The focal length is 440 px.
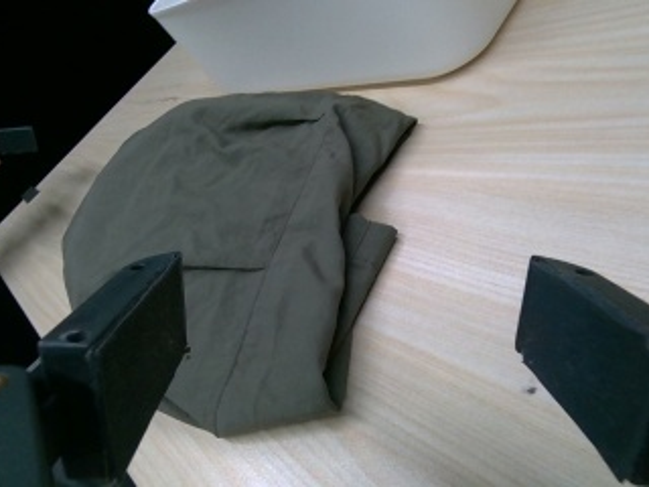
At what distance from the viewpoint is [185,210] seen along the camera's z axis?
243mm

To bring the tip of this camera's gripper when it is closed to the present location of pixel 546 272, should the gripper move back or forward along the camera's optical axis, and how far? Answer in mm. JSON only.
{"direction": "back", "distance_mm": 34}

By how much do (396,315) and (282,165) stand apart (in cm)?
10.6

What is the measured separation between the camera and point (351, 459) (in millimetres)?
147

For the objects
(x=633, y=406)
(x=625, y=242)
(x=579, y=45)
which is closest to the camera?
(x=633, y=406)

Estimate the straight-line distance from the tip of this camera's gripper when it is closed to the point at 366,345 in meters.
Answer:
0.069

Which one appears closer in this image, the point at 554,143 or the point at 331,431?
the point at 331,431

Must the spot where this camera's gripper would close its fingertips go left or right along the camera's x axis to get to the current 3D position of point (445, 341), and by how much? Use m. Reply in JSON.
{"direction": "right", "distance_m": 0.038}

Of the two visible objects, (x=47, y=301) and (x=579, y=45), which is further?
(x=47, y=301)

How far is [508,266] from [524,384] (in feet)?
0.144

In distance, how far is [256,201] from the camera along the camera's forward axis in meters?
0.226

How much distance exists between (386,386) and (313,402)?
2.7 cm

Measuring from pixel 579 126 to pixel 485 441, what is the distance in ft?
0.432

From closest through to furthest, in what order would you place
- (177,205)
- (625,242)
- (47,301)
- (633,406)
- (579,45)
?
(633,406)
(625,242)
(579,45)
(177,205)
(47,301)

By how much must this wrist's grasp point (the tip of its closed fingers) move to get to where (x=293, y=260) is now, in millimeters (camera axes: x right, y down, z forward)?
(-18, 1, 80)

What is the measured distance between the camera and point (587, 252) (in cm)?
15.0

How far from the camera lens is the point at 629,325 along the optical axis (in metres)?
0.064

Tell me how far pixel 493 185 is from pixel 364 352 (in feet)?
0.290

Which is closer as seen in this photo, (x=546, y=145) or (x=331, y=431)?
(x=331, y=431)

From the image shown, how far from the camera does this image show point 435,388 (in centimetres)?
14.8

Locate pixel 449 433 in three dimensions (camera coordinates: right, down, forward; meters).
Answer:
(0.038, 0.059, 0.137)

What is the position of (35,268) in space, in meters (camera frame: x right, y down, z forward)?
(-0.269, 0.024, 0.399)

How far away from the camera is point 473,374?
0.475 ft

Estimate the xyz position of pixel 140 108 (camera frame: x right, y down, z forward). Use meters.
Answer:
(-0.235, -0.173, 0.554)

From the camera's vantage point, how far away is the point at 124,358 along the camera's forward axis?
0.069m

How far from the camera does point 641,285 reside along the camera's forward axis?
0.136 m

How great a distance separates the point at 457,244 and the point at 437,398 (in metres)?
0.063
